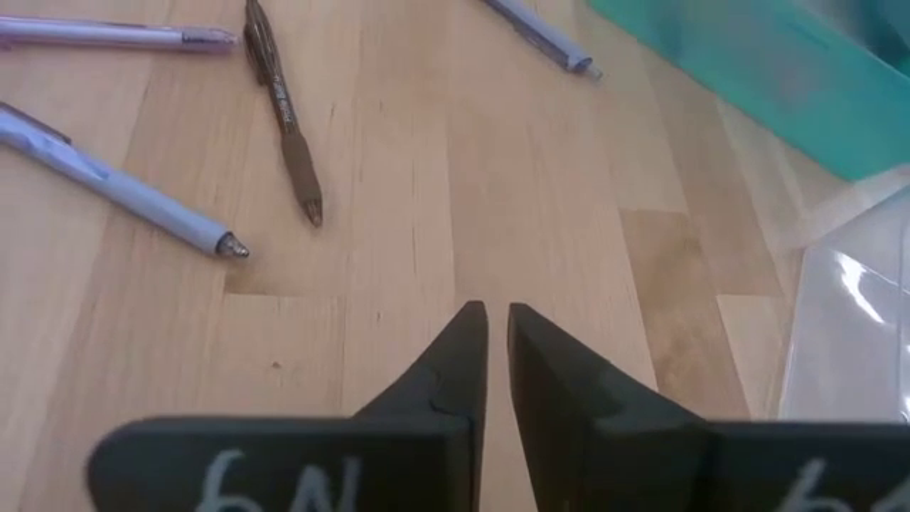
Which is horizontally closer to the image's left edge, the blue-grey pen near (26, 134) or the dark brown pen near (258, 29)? the blue-grey pen
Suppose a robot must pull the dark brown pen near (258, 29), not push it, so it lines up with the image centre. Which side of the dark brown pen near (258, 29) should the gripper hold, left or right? right
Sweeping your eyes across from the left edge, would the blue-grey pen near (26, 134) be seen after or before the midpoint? before
